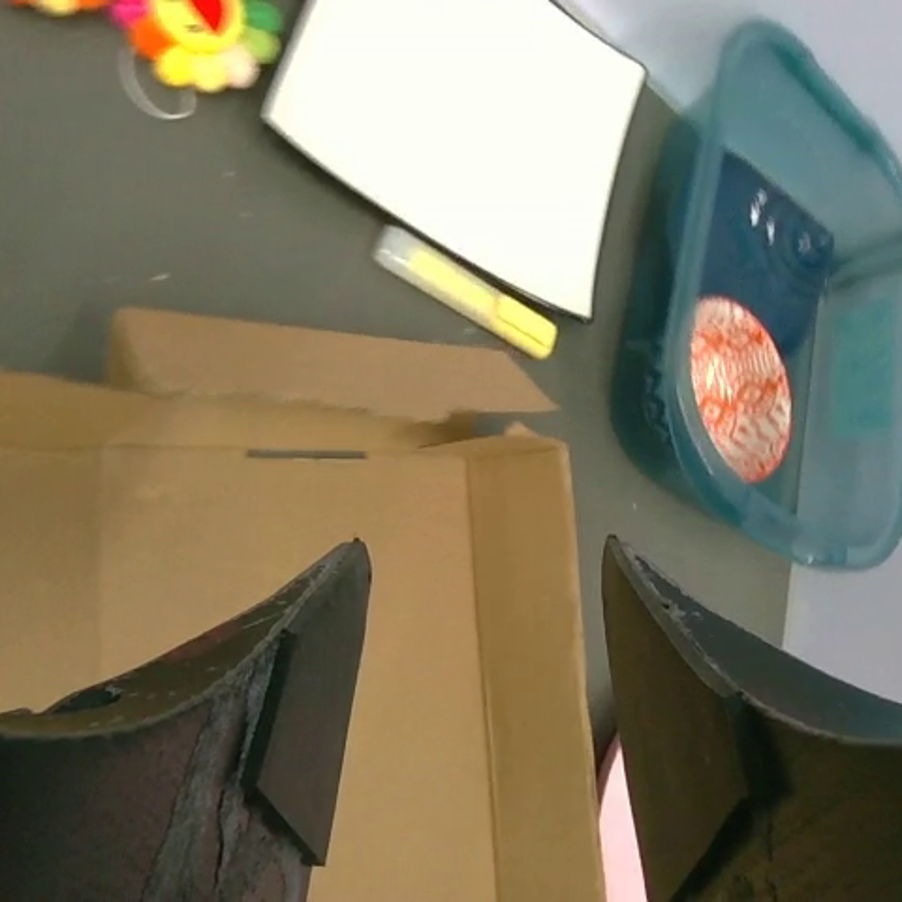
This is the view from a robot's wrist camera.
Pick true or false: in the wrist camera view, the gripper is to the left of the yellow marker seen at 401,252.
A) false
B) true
A
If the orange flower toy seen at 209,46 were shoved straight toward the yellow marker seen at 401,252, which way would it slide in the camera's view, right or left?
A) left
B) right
B
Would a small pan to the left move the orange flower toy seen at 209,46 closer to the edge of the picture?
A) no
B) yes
A
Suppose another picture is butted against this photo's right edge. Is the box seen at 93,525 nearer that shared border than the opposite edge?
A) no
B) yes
A
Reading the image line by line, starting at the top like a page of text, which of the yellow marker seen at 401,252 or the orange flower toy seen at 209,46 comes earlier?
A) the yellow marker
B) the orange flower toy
B
